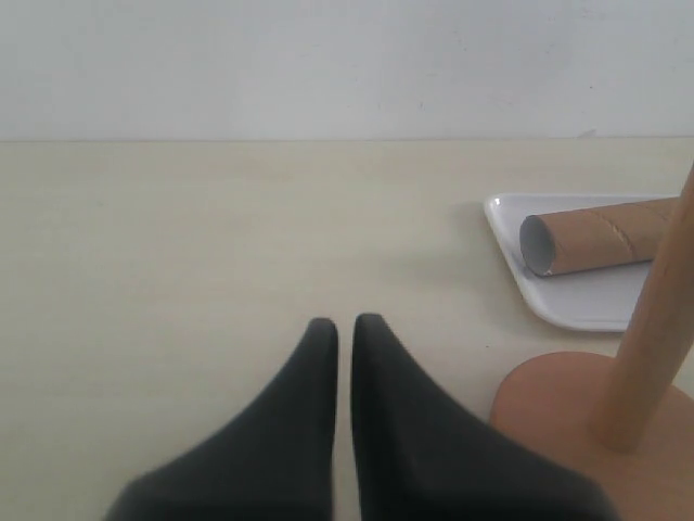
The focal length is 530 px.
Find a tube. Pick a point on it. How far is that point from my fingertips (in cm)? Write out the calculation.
Where the fingertips would meet: pixel (352, 378), depth ~ 12.0 cm
Tube: pixel (607, 232), depth ~ 42.6 cm
Ahead = object depth - fingertip depth = 42.6 - 12.0 = 30.6 cm
Right of the fingertips ~ 20.6 cm
Down from the fingertips ~ -3.5 cm
Distance = sqrt(ahead**2 + right**2 + down**2) = sqrt(30.6**2 + 20.6**2 + (-3.5)**2) = 37.1 cm
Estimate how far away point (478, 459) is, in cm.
6.3
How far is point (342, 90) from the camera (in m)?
0.662
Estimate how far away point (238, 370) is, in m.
0.361
